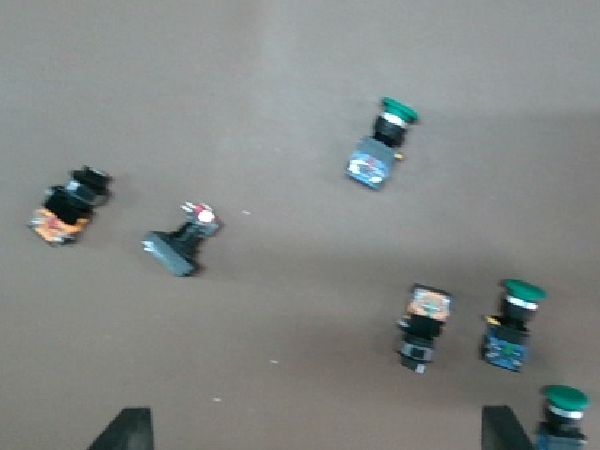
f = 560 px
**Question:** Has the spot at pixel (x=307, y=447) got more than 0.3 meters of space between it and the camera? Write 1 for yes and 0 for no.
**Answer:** 1

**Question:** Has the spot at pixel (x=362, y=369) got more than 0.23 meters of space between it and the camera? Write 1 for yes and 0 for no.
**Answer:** 1

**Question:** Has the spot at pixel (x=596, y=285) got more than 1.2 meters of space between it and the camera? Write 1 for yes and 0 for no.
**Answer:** 0

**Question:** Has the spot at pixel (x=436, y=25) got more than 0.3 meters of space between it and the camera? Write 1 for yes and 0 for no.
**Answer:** 1

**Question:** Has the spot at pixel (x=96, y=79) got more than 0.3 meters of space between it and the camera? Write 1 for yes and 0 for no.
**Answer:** 1

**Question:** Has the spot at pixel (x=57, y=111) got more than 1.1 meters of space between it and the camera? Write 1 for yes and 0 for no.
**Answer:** 0

